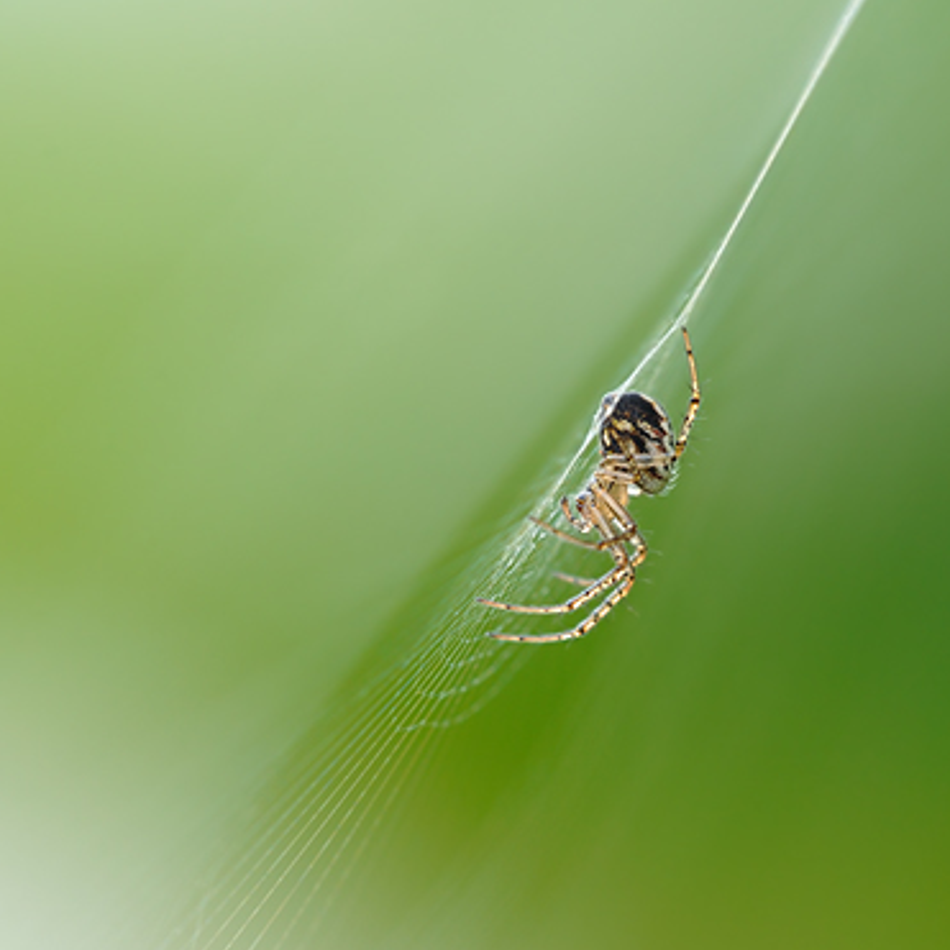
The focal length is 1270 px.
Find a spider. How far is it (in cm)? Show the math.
Location: (610, 498)
Edge pixels: (551, 638), (687, 329)
Size in the image = sqrt((687 - 551)^2 + (638 - 329)^2) = 338 px
True size: about 1.4 cm
Distance = focal length * true size / size in the image = 1270 * 1.4 / 338 = 5.3 cm
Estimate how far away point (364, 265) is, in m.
0.040
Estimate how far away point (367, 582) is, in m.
0.040
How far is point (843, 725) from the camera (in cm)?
4.3
